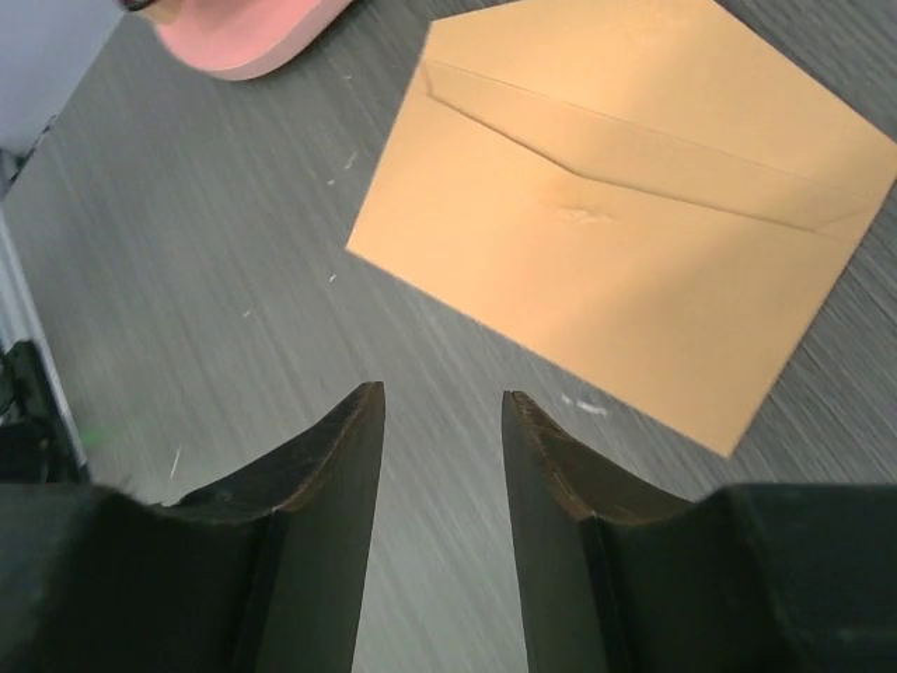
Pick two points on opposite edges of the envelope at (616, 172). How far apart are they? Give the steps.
Real size ≈ 21.9 cm
Opposite edges: (420, 65), (829, 290)
Apparent size = √((829 - 420)² + (290 - 65)²) = 467 px
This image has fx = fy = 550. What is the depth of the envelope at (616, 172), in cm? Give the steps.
Depth = focal length · real size / apparent size = 550 · 21.9 / 467 = 25.8 cm
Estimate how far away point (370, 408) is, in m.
0.13
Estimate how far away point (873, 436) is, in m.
0.20
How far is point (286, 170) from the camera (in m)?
0.34
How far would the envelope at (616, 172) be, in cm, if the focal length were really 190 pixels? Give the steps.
Depth = focal length · real size / apparent size = 190 · 21.9 / 467 = 8.9 cm
